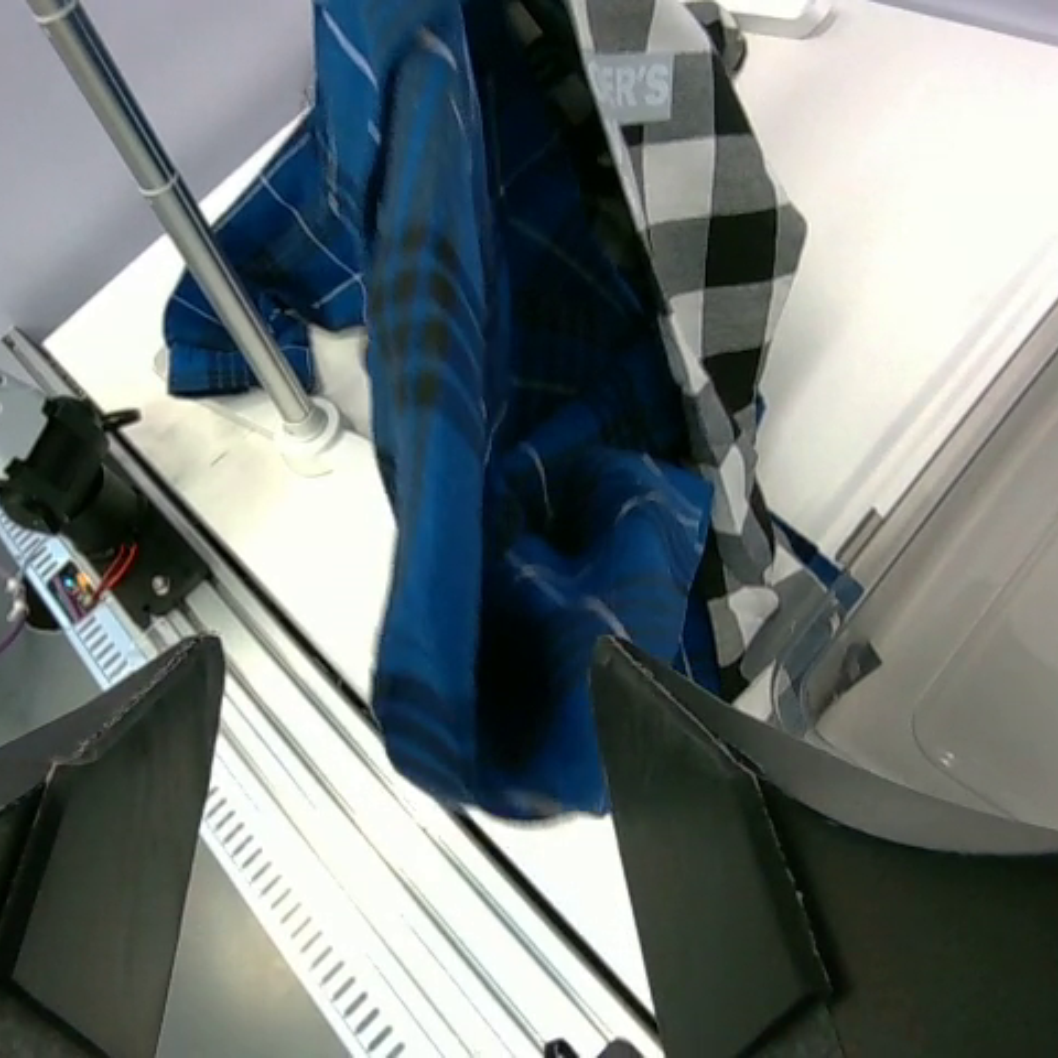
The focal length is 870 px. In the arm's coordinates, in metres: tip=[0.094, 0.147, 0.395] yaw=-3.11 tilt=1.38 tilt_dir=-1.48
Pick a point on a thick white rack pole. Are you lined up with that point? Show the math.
Thick white rack pole: pixel (173, 221)
Where the gripper would land, going straight down: (634, 895)
Offset right in the picture ≈ -0.187 m
Offset up in the picture ≈ 0.335 m
Picture right, in the arm's axes = (cos(yaw), sin(yaw)) = (cos(-3.11), sin(-3.11)) = (-1.000, -0.032)
Picture up, in the arm's axes = (-sin(yaw), cos(yaw)) = (0.032, -1.000)
Move = offset right · picture right + offset up · picture up = -0.187 · (-1.000, -0.032) + 0.335 · (0.032, -1.000) = (0.198, -0.329) m
New position = tip + move = (0.094, 0.147) + (0.198, -0.329) = (0.292, -0.182) m
Distance to move = √(0.198² + (-0.329)²) = 0.384 m
Lined up (within 0.02 m)? 0.384 ≥ 0.02, so no
